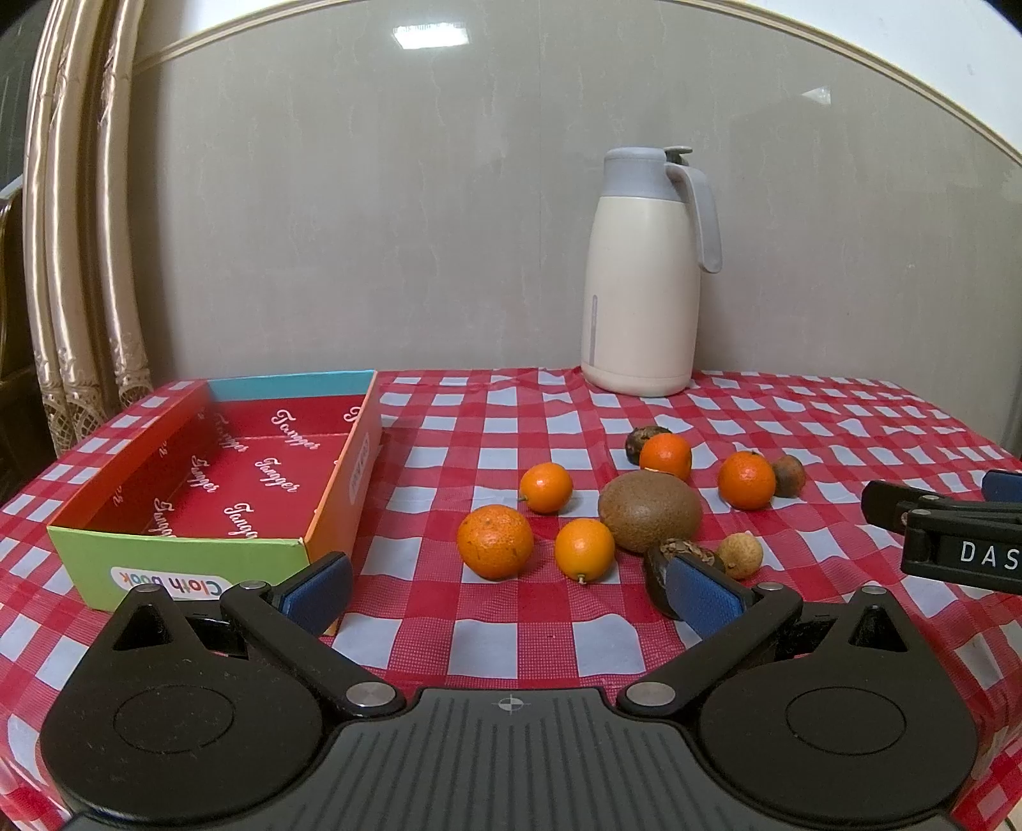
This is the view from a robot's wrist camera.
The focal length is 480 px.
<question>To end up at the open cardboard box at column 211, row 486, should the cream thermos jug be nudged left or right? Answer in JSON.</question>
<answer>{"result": "left"}</answer>
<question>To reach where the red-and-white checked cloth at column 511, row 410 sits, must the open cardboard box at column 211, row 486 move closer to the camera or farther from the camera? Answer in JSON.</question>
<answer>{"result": "farther"}</answer>
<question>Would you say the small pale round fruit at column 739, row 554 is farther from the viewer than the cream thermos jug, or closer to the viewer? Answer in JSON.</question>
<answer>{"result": "closer"}</answer>
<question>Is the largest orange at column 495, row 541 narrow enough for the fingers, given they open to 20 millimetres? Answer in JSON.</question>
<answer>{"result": false}</answer>
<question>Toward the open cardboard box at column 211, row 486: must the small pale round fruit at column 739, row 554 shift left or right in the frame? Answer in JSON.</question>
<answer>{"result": "left"}</answer>
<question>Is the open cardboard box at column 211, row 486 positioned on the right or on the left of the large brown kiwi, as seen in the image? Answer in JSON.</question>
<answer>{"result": "left"}</answer>
